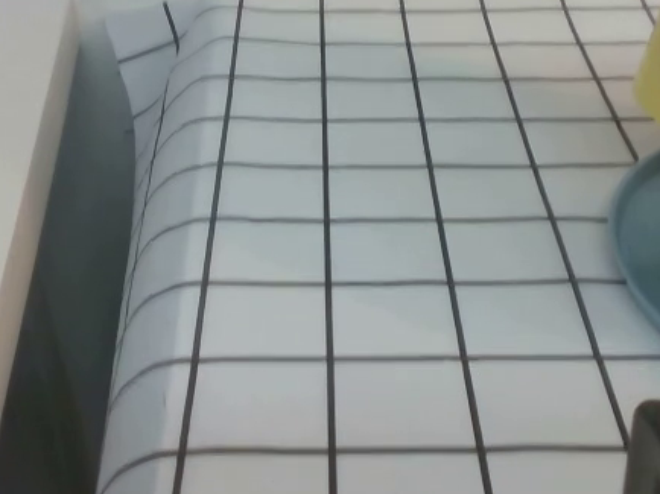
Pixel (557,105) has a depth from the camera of 0.483 metres.
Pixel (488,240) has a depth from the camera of 0.398 metres.
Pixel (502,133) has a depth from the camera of 0.463 metres.
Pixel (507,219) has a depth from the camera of 0.409 metres.
